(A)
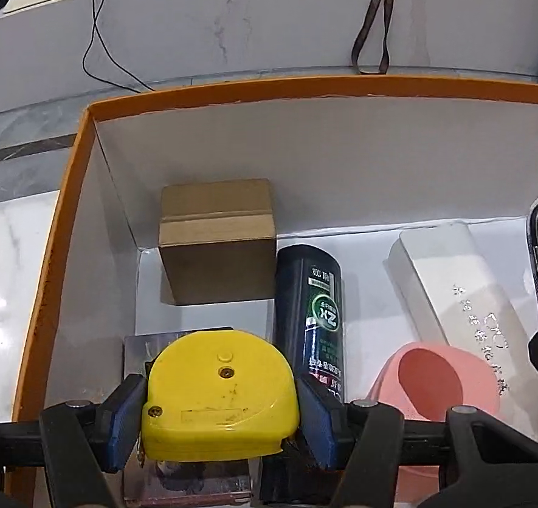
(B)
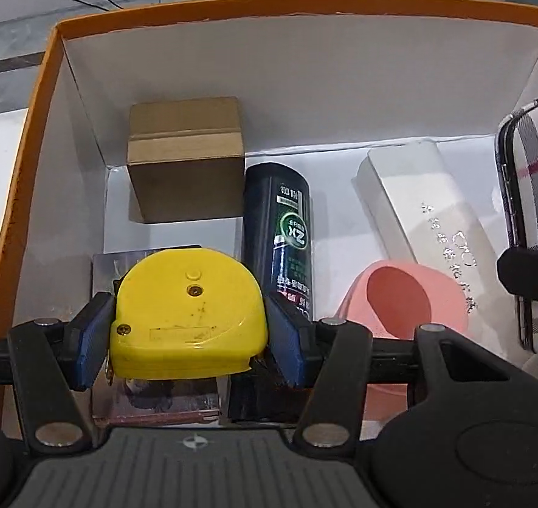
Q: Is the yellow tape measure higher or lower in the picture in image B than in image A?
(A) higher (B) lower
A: A
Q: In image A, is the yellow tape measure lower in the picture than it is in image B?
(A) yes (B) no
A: A
